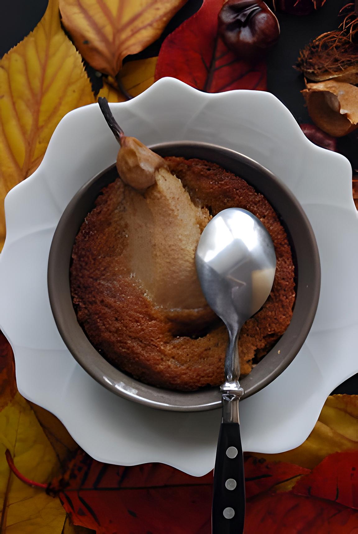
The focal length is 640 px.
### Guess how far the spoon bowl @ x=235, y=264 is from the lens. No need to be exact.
Roughly 28 centimeters from the viewpoint.

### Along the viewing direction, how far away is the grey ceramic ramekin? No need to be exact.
It's roughly 28 centimeters from the lens.

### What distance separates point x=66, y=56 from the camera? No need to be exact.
Point x=66, y=56 sits about 31 centimeters away.

